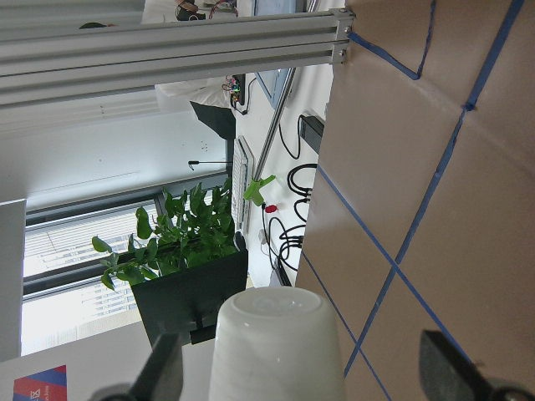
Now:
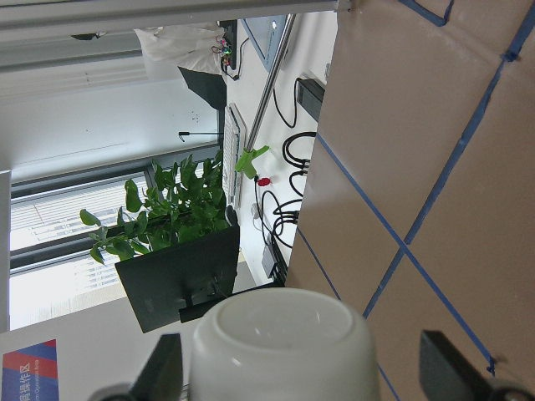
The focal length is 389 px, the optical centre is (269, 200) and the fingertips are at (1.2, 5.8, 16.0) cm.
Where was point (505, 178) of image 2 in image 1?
[472, 205]
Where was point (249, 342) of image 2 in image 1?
[255, 313]
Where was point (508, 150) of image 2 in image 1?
[473, 182]
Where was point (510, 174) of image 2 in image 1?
[476, 201]
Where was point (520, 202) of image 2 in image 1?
[485, 225]
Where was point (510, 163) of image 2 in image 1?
[475, 192]
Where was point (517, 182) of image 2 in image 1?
[482, 208]
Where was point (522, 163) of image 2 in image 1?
[484, 192]
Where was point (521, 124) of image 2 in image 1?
[481, 161]
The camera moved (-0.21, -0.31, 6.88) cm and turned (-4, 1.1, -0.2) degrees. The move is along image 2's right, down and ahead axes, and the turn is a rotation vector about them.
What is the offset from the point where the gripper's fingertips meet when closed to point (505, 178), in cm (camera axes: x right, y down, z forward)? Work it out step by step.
Same point in image 1: (472, 205)
Lens distortion: small
Corrected for the turn = (472, 205) rotated by (4, -1.1, 0.2) degrees = (463, 179)
Disparity in x = 463 - 505 = -42 px
Pixels from centre = 463 - 269 = 194 px
Depth = (focal length * move right - pixels from centre * move ahead) / disparity = (389 * (-0.21) - 194 * 6.88) / (-42) = (-81.69 - 1334.72) / (-42) = -1416.41 / (-42) = 33.7 cm
Right of the camera = (x - centre x) * depth / focal length = (505 - 269) * 33.7 / 389 = 20.4 cm
Down from the camera = (y - centre y) * depth / focal length = (178 - 200) * 33.7 / 389 = -1.9 cm
From the fingertips = (right, down, depth) - fingertips = (20.4, -1.9, 33.7) - (1.2, 5.8, 16.0) = (19.2, -7.7, 17.7) cm
Would the fingertips close on that exact spot? no
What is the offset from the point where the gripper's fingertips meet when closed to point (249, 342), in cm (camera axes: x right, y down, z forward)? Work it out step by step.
Same point in image 1: (255, 313)
Lens distortion: small
Corrected for the turn = (255, 313) rotated by (4, -1.1, 0.2) degrees = (247, 284)
Disparity in y = 284 - 342 = -58 px
Pixels from centre = 284 - 200 = 84 px
Depth = (focal length * move down - pixels from centre * move ahead) / disparity = (389 * (-0.31) - 84 * 6.88) / (-58) = (-120.59 - 577.92) / (-58) = -698.51 / (-58) = 12.0 cm
Right of the camera = (x - centre x) * depth / focal length = (249 - 269) * 12.0 / 389 = -0.6 cm
Down from the camera = (y - centre y) * depth / focal length = (342 - 200) * 12.0 / 389 = 4.4 cm
From the fingertips = (right, down, depth) - fingertips = (-0.6, 4.4, 12.0) - (1.2, 5.8, 16.0) = (-1.8, -1.4, -4.0) cm
Would the fingertips close on that exact spot? maybe
